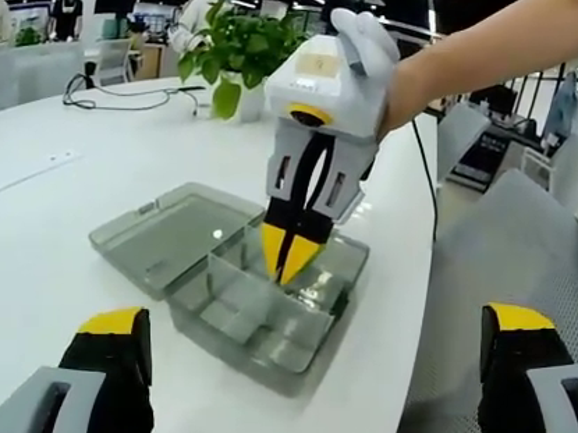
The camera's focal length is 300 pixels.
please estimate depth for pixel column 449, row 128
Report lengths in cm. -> Looks like 118.7 centimeters.
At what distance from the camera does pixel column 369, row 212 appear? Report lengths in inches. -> About 17.2 inches.
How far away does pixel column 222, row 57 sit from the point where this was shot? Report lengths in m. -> I'd say 0.600 meters.
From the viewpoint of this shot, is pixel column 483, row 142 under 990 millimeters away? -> No
